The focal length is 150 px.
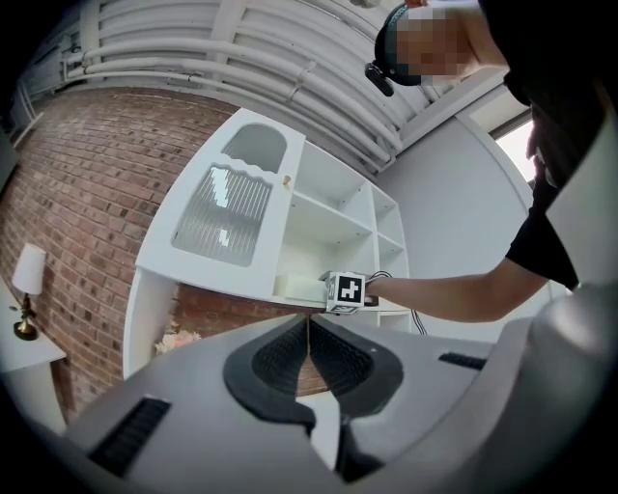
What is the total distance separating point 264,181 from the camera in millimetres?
383

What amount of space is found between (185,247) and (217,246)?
7.0 cm

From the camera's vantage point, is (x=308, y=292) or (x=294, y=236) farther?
(x=294, y=236)

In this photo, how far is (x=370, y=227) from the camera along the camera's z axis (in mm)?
627

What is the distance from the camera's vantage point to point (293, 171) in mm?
445

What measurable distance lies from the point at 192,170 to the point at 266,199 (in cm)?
21.1

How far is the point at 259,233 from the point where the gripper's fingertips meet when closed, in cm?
27.1

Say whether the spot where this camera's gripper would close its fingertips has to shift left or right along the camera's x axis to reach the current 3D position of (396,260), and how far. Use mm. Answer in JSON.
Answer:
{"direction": "right", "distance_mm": 488}

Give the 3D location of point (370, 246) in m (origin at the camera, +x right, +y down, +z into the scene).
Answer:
(0.262, 0.004, 0.597)

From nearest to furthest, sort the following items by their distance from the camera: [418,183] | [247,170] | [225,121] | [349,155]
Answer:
[247,170] < [225,121] < [418,183] < [349,155]

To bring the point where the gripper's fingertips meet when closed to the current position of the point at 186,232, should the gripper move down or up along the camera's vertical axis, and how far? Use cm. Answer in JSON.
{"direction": "up", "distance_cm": 8.3}

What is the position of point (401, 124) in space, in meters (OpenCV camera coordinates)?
(1.004, -1.321, 1.159)

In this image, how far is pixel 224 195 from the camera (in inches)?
12.87

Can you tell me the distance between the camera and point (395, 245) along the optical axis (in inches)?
27.42

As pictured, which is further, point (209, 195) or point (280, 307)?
point (280, 307)

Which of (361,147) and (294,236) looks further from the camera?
(361,147)

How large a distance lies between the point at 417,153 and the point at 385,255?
3.994 feet

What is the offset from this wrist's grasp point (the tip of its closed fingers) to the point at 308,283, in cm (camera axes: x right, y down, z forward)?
(-1.0, 4.5, 26.3)

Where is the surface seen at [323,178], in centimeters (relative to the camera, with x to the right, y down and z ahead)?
(8.0, -36.9, 75.0)

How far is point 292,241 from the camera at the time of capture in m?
0.673

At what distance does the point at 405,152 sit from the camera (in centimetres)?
127.2

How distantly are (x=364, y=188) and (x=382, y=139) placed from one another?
1076mm

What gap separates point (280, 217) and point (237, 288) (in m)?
0.202

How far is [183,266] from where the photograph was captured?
241 millimetres

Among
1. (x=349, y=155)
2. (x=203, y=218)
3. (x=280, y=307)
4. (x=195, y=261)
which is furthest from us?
(x=349, y=155)

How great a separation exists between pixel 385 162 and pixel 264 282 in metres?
1.534

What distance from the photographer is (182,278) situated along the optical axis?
235mm
